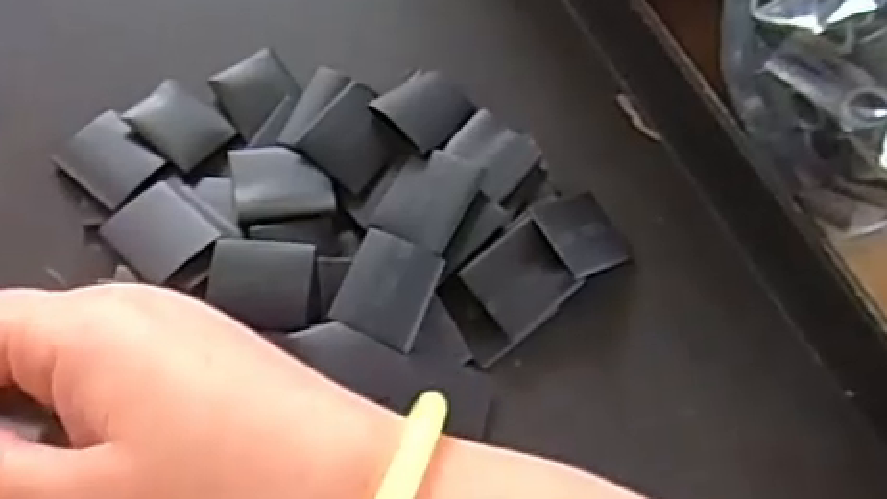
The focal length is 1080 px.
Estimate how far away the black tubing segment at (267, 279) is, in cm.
31.8
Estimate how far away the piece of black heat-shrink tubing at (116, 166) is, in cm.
35.1
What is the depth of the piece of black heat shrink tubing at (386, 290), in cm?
32.4
